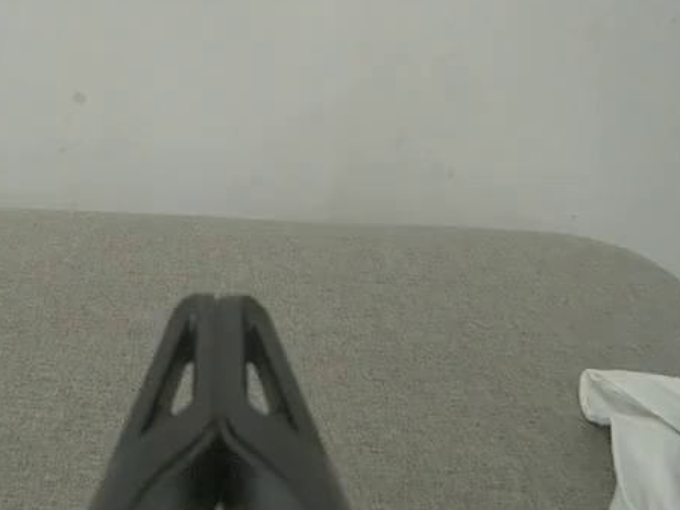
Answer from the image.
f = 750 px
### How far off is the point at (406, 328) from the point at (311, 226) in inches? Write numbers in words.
five inches

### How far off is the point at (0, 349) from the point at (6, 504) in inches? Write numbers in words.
four inches

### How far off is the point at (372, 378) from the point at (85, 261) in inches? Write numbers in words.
seven inches

